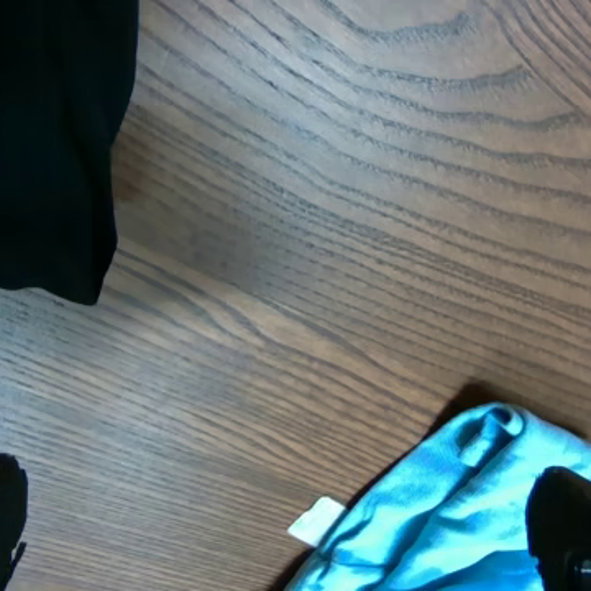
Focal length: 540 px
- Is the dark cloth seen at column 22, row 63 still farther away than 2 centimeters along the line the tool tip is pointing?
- yes
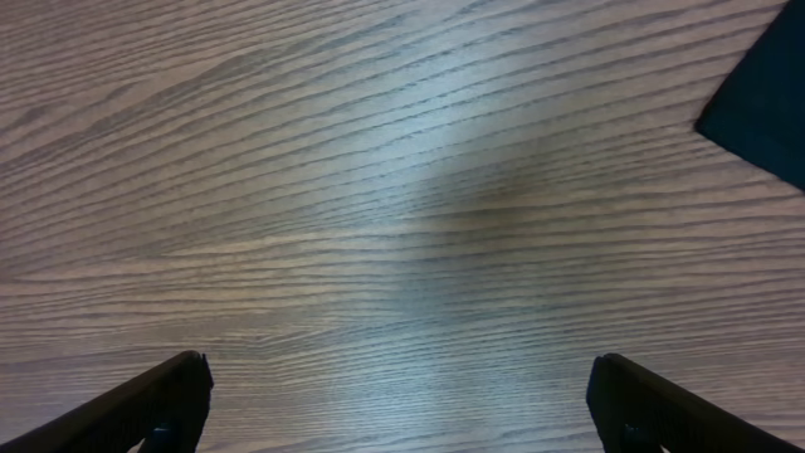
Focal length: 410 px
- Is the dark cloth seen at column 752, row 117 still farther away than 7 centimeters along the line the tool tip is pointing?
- yes
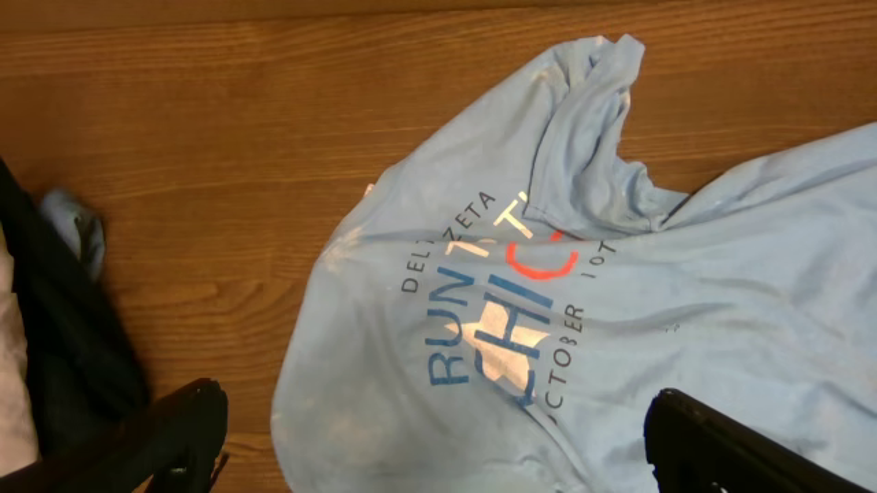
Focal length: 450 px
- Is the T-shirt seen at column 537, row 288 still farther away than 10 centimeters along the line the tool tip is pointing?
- yes
